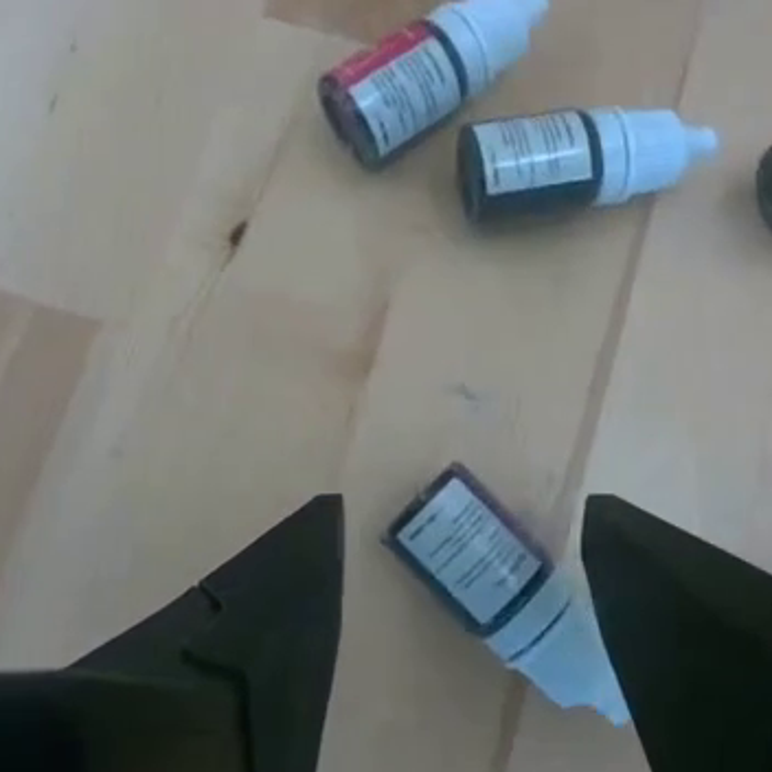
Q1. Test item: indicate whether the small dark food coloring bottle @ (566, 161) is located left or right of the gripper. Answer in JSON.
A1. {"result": "right"}

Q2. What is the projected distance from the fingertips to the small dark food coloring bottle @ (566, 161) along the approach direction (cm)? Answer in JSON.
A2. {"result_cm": 3.7}

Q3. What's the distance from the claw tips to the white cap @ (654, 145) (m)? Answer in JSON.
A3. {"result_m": 0.076}

